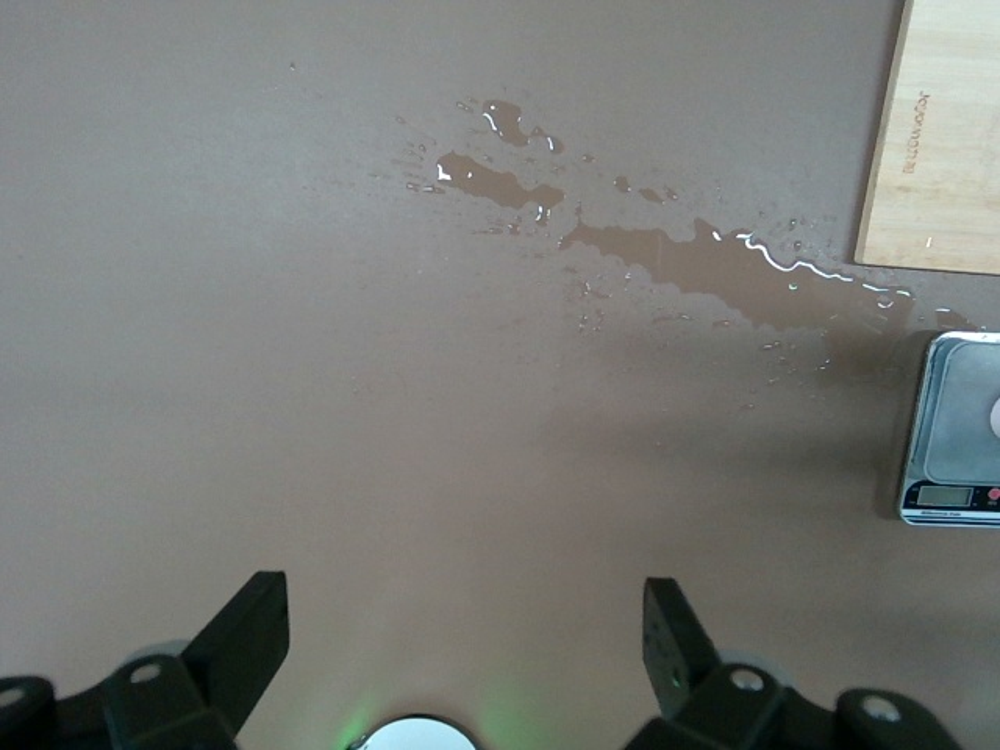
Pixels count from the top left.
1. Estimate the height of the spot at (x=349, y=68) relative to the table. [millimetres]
0 mm.
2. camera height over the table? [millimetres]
597 mm.
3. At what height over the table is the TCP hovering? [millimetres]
451 mm.
